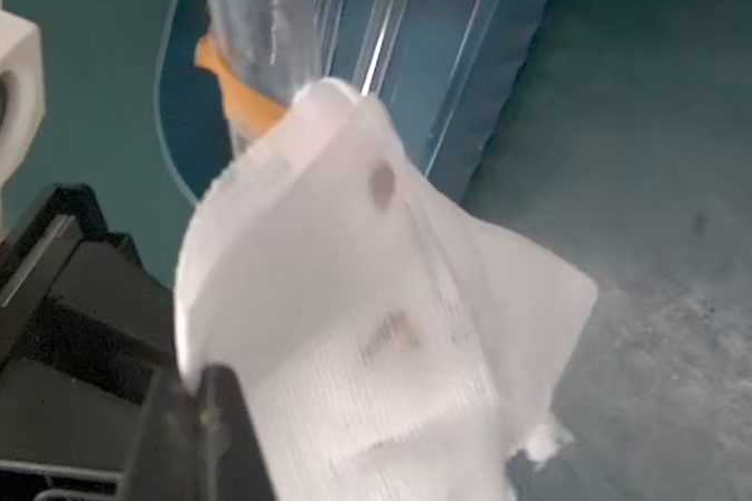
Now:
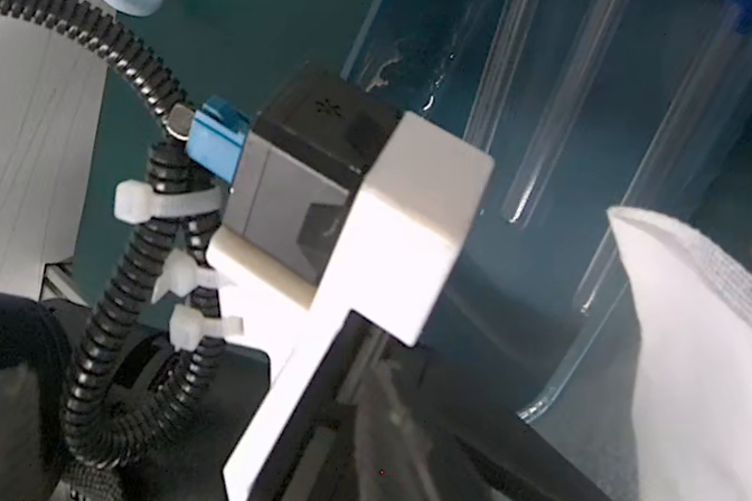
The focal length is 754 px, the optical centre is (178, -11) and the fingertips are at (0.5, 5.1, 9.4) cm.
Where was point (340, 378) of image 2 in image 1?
[1, 282]
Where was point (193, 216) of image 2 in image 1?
out of view
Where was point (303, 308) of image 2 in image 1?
out of view
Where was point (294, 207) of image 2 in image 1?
out of view
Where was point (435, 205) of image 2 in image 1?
out of view
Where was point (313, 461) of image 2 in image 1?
out of view
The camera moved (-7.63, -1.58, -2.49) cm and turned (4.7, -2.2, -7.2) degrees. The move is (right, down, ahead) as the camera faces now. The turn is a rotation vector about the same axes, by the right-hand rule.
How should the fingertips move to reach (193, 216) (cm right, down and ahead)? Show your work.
Match in image 1: out of view, so can't triangulate
Depth: about 17.0 cm
Right of the camera: about 0.3 cm
Down from the camera: about 4.8 cm
Offset = (right, down, depth) - fingertips = (0.3, 4.8, 17.0) - (0.5, 5.1, 9.4) = (-0.2, -0.3, 7.6) cm
Would closing now pinch that exact spot? no
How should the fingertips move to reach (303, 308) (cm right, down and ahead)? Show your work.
Match in image 1: out of view, so can't triangulate
Depth: about 15.0 cm
Right of the camera: about 2.5 cm
Down from the camera: about 5.9 cm
Offset = (right, down, depth) - fingertips = (2.5, 5.9, 15.0) - (0.5, 5.1, 9.4) = (2.0, 0.8, 5.6) cm
Would closing now pinch that exact spot? no
